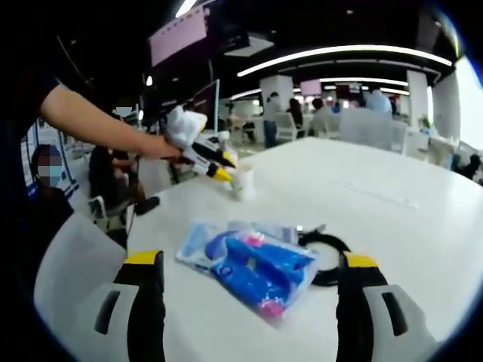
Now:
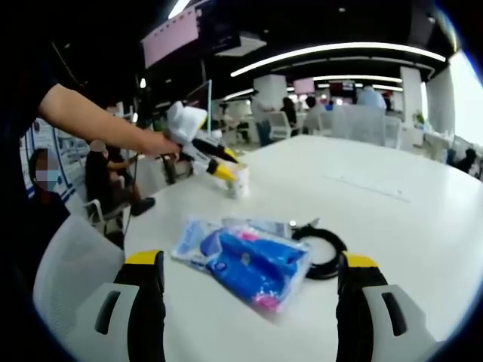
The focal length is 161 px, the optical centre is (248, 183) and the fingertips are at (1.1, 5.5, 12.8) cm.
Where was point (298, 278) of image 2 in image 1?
[304, 285]
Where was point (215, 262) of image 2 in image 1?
[220, 266]
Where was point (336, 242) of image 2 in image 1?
[341, 248]
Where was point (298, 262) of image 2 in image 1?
[305, 269]
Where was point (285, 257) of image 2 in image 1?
[292, 263]
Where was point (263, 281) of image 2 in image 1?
[269, 287]
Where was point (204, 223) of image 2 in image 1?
[210, 226]
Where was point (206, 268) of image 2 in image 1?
[211, 271]
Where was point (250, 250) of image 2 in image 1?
[256, 255]
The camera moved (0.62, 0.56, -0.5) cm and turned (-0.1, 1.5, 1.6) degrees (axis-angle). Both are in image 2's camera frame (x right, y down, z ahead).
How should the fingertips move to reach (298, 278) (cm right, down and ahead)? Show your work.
In image 1: (304, 285)
Lens distortion: too large to triangulate
Estimated depth: about 15.5 cm
Right of the camera: about 5.7 cm
Down from the camera: about 10.9 cm
Offset = (right, down, depth) - fingertips = (5.7, 10.9, 15.5) - (1.1, 5.5, 12.8) = (4.6, 5.4, 2.7) cm
Between the fingers? no
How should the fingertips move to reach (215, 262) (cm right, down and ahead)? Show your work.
In image 1: (220, 266)
Lens distortion: too large to triangulate
Estimated depth: about 22.6 cm
Right of the camera: about -5.2 cm
Down from the camera: about 12.3 cm
Offset = (right, down, depth) - fingertips = (-5.2, 12.3, 22.6) - (1.1, 5.5, 12.8) = (-6.3, 6.8, 9.8) cm
Between the fingers? no
